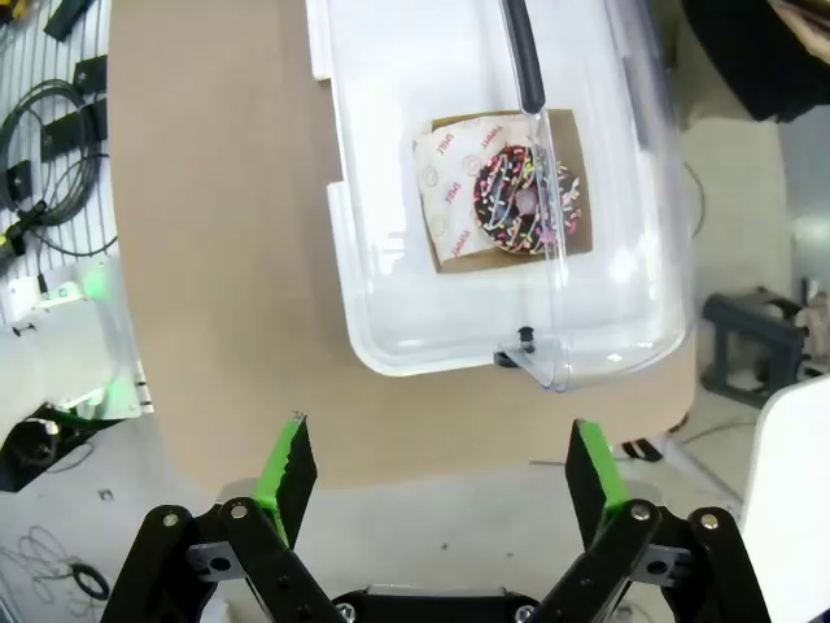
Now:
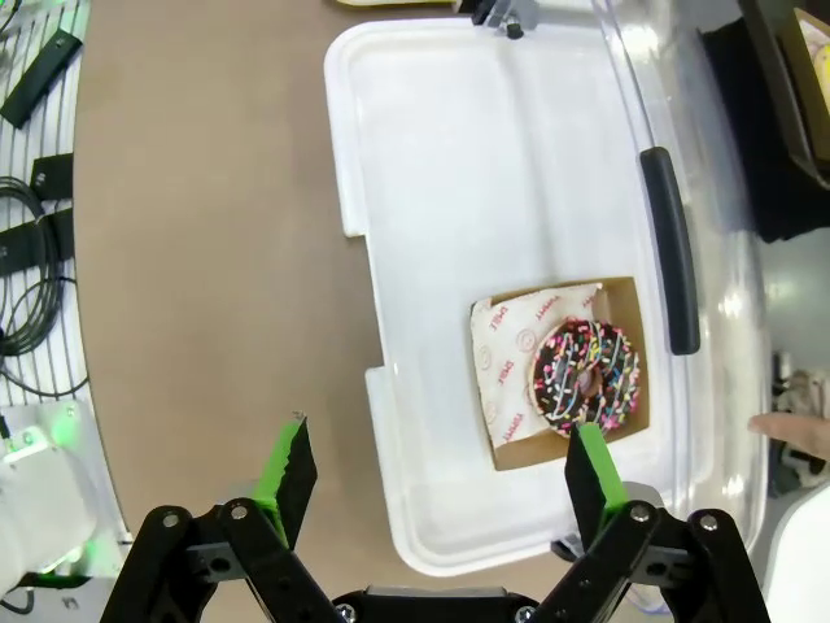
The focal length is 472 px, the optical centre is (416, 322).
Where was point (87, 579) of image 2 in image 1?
[105, 424]
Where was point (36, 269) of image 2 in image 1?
[77, 150]
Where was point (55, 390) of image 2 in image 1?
[89, 249]
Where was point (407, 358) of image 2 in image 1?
[366, 178]
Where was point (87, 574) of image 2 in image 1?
[105, 417]
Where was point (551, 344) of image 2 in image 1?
[489, 164]
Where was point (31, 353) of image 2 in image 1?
[70, 221]
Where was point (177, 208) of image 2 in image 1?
[187, 73]
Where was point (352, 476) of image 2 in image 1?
[318, 282]
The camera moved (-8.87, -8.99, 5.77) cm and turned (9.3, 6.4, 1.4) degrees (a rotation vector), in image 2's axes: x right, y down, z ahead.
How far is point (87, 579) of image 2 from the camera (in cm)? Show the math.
Match in image 1: (105, 424)
Lens distortion: too large to triangulate
Depth ≈ 45.8 cm
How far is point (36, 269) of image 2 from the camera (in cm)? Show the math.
Match in image 1: (77, 150)
Lens distortion: too large to triangulate
Depth ≈ 44.9 cm
